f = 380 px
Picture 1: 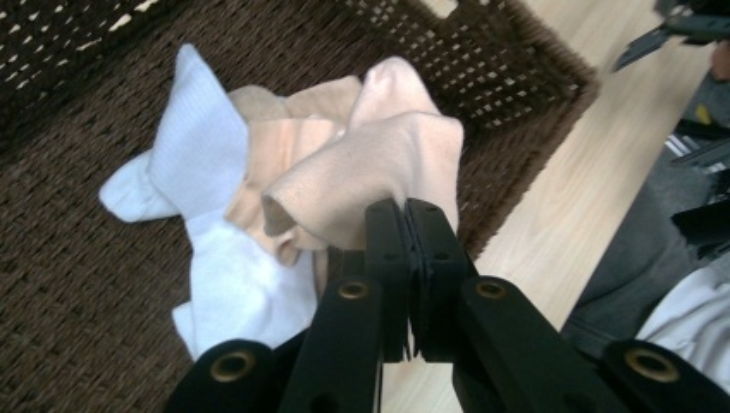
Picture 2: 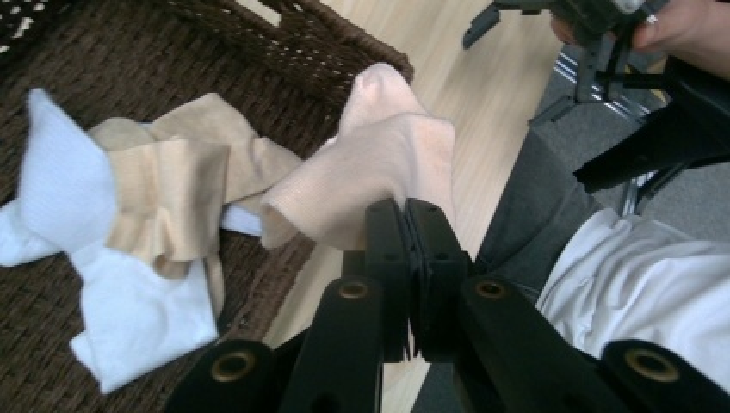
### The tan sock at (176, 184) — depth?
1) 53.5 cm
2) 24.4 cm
2

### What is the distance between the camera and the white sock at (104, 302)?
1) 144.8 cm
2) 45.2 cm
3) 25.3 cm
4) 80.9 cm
3

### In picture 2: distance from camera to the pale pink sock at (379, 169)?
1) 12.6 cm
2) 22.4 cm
1

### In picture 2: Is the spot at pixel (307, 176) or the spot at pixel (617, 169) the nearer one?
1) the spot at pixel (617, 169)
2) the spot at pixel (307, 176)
2

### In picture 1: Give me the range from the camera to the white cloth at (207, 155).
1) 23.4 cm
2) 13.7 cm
1

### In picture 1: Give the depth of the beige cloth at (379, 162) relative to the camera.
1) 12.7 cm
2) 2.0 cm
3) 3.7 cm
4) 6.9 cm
1

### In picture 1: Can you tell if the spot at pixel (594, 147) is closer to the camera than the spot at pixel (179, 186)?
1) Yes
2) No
2

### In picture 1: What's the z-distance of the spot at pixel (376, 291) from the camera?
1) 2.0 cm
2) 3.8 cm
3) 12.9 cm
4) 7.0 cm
4

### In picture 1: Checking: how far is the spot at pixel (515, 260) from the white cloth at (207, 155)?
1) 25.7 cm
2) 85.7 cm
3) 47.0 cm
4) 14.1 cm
1

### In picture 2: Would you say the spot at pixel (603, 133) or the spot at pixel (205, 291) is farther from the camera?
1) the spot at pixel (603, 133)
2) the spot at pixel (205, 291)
1

